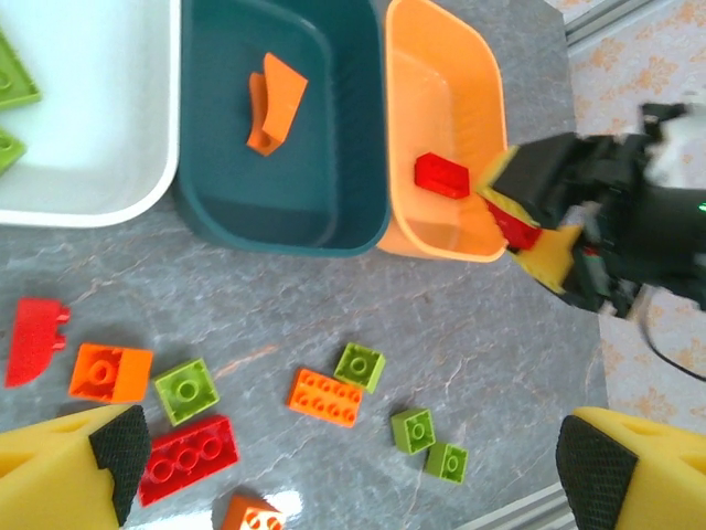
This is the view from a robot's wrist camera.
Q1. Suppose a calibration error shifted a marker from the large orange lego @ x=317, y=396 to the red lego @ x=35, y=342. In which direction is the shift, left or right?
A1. Left.

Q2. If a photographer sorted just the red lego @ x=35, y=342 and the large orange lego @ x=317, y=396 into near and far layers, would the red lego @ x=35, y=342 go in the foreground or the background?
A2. The foreground.

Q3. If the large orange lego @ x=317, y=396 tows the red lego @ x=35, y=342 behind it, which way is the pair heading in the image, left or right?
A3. Right.

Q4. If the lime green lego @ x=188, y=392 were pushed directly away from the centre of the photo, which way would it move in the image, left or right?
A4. Left.

